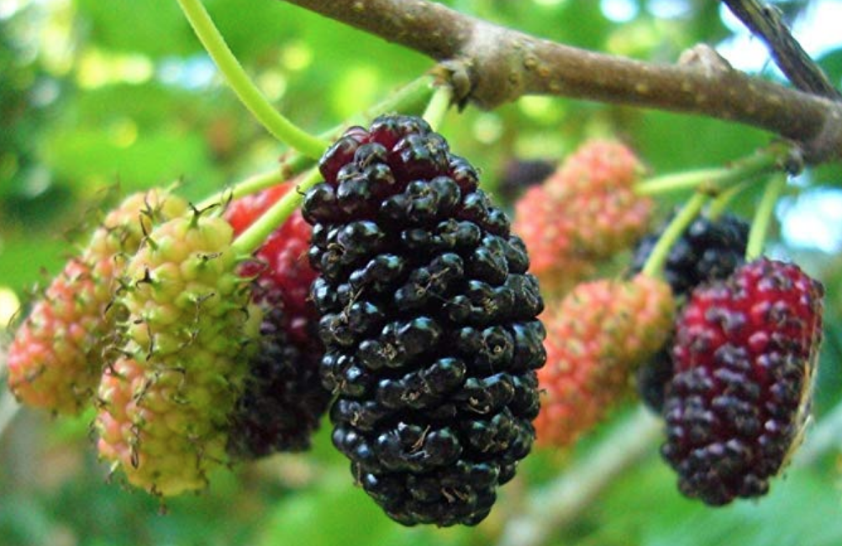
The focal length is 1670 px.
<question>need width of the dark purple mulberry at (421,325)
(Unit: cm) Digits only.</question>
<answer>1.5</answer>
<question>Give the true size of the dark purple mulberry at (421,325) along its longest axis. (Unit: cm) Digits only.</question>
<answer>2.7</answer>
